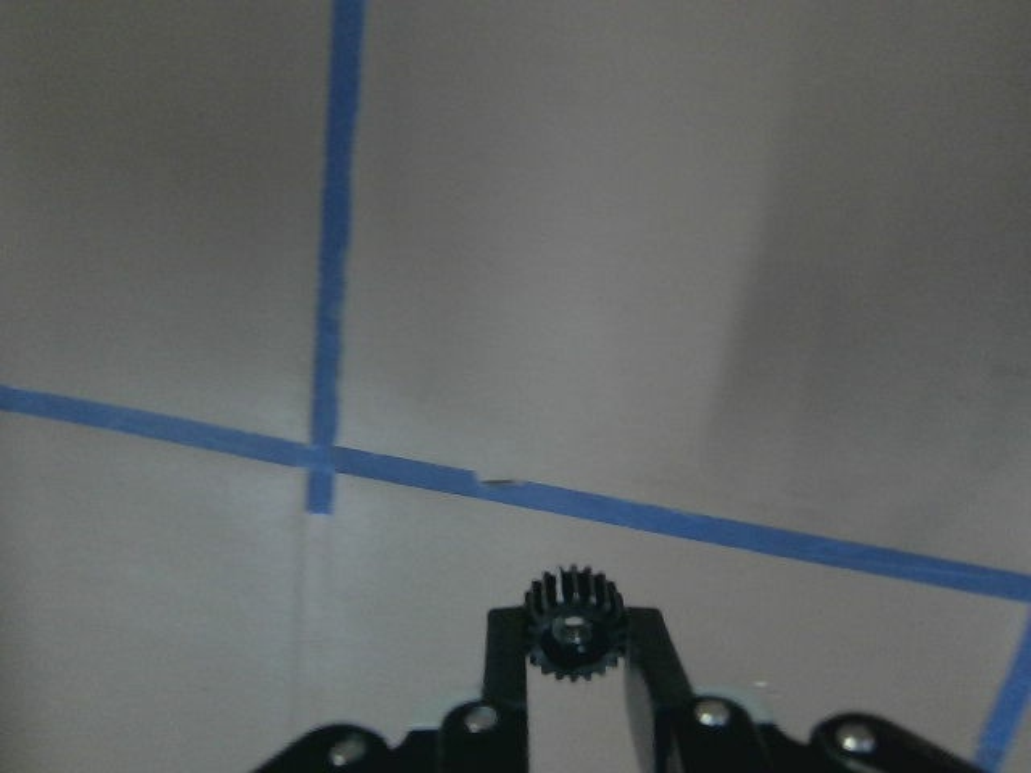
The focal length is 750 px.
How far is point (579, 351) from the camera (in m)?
0.243
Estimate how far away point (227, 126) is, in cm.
23.9
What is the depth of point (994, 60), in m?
0.205
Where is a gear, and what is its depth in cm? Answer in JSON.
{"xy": [574, 607], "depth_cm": 14.9}
